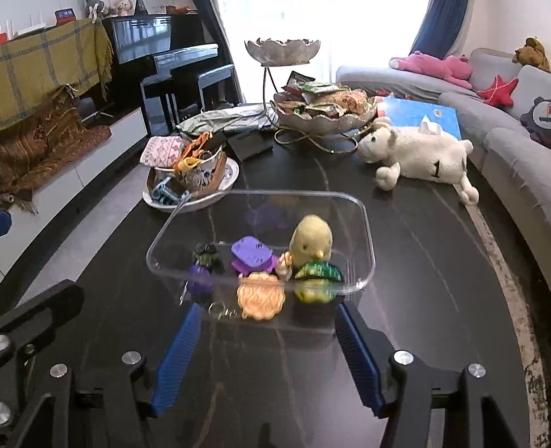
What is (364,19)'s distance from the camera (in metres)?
1.91

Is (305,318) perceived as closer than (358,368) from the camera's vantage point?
No

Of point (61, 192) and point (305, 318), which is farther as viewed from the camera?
point (61, 192)

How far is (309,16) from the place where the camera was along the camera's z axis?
199.6 centimetres

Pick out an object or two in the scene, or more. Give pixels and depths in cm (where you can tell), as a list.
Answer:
- tiered snack stand (321, 113): 57.6 cm
- green shiny toy (317, 280)
- clear plastic bin (364, 228)
- dark tabletop (427, 280): 32.3 cm
- yellow chick (312, 239): 28.9 cm
- orange round toy (260, 295)

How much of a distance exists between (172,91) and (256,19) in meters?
1.16

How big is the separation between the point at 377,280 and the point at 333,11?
2691 millimetres

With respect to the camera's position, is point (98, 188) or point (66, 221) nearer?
point (66, 221)

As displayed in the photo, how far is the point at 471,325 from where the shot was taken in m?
0.26

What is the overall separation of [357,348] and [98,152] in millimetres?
1566

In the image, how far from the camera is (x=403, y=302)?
0.30 m

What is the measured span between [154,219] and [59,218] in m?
0.99

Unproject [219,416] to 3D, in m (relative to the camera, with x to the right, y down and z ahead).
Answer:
(-0.055, 0.192, 0.211)

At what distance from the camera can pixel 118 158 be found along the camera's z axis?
1.39 meters

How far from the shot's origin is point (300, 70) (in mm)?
2373

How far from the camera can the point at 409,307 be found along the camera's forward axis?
0.29 m

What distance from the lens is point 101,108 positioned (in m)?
1.42

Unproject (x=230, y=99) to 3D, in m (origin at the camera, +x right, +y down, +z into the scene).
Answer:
(-0.470, -1.324, 2.575)
